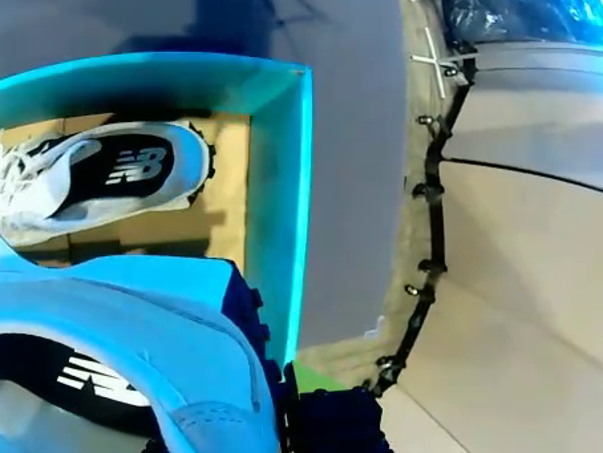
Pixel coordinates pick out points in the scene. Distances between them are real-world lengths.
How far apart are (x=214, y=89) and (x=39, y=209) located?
16.8cm

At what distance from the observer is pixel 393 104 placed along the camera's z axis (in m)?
0.378

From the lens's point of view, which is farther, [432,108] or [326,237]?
[432,108]

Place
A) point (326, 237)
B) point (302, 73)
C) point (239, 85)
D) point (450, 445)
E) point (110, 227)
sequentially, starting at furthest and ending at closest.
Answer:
point (450, 445), point (326, 237), point (110, 227), point (239, 85), point (302, 73)

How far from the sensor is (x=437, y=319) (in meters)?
1.524

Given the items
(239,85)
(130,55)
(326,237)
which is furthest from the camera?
(326,237)

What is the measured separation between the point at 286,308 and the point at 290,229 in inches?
2.51

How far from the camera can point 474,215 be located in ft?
4.040

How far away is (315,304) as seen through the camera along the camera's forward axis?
39.1cm

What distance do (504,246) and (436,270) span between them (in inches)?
21.06

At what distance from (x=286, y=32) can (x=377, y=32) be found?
0.153m

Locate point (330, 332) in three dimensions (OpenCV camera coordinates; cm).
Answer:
(4.7, 16.5, 41.6)

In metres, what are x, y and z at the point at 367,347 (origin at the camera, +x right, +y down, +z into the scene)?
(0.424, 0.735, 1.596)

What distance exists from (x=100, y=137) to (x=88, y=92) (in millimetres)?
42

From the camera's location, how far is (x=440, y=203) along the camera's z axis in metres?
1.453

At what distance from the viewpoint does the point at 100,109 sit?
211mm

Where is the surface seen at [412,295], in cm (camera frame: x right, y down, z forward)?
(69.8, 41.0, 161.3)

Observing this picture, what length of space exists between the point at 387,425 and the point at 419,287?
923 mm

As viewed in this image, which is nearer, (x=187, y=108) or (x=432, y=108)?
(x=187, y=108)

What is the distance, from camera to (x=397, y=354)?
1.730 meters

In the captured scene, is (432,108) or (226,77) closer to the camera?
(226,77)

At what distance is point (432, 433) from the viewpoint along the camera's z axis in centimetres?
123.5

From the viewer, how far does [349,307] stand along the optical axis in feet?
1.377
